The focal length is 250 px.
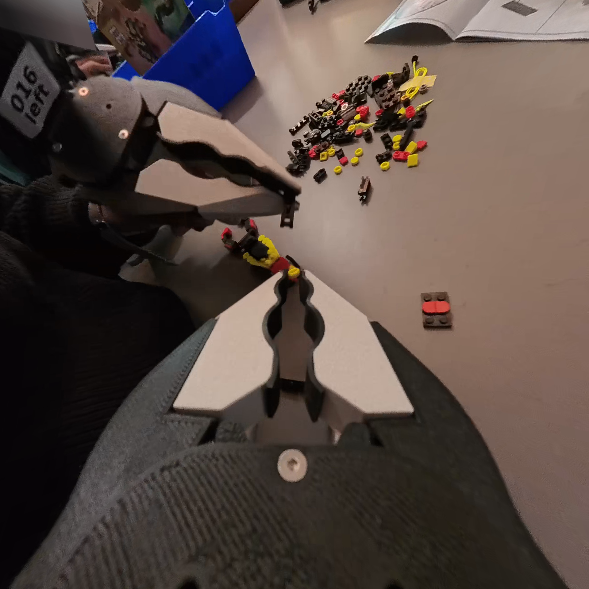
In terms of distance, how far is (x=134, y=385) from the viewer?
0.184 m

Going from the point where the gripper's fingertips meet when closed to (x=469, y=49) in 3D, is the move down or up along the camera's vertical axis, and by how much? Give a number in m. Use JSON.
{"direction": "up", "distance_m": 0.233}

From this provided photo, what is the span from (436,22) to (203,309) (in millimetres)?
395

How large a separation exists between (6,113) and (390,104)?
0.975 ft

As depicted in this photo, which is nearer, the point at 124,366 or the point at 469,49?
the point at 124,366

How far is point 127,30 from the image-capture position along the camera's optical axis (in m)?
0.410

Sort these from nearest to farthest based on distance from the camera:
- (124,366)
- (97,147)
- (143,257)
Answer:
(97,147)
(124,366)
(143,257)

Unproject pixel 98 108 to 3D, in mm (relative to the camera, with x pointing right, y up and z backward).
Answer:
(-123, 117, -155)

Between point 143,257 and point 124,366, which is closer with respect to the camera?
point 124,366

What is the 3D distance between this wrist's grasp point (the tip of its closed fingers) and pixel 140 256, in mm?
315

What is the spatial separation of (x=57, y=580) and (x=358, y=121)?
35.2cm

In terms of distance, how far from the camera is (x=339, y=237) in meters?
0.228

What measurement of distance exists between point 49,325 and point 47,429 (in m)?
0.080

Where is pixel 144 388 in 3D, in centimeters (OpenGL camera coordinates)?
(-4.2, -2.6, -6.9)

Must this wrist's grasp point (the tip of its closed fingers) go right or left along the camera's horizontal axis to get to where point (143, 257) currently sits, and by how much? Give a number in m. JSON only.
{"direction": "left", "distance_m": 0.215}

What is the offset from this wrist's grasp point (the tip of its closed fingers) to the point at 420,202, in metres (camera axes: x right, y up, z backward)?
(0.105, 0.063, -0.054)

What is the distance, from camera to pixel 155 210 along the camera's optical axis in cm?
15.0

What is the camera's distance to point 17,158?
0.742 meters

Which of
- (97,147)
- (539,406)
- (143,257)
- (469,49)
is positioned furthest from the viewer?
(143,257)

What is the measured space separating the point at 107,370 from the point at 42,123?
0.166 m

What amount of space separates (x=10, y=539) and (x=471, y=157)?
0.368 meters

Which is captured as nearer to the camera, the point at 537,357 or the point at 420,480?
the point at 420,480

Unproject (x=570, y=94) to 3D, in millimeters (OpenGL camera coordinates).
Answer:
(208, 151, -186)

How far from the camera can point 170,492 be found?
0.046 metres

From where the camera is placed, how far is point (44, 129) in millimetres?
152

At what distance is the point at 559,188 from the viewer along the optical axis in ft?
0.541

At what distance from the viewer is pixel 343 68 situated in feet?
1.099
